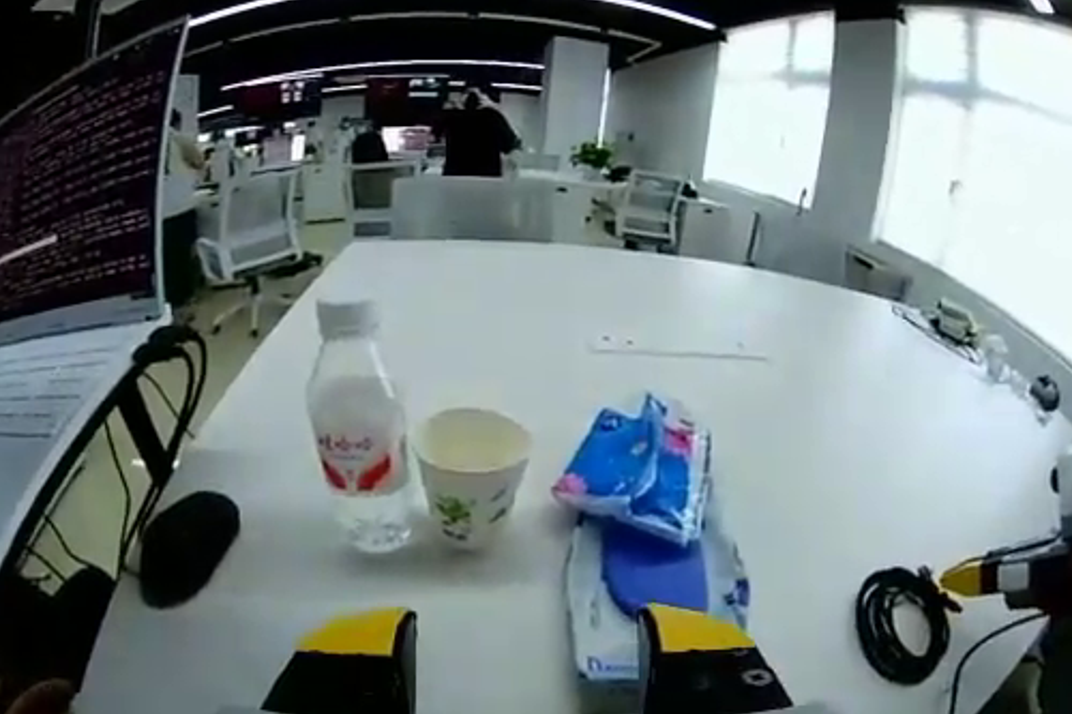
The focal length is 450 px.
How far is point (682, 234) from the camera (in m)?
3.263
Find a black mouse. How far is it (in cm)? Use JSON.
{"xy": [187, 537], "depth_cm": 24.5}
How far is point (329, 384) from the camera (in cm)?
22.0
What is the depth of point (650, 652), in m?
0.087
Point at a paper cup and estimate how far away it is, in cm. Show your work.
Position in the image: (468, 449)
Opposite edges: (442, 535), (486, 410)
Span in pixels = sqrt((486 - 442)^2 + (535 - 410)^2) = 133 px
Actual span ≈ 8.8 cm
Distance = focal length * actual span / span in pixels = 450 * 8.8 / 133 = 29.8 cm
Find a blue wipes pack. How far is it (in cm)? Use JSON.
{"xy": [635, 472], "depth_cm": 32.8}
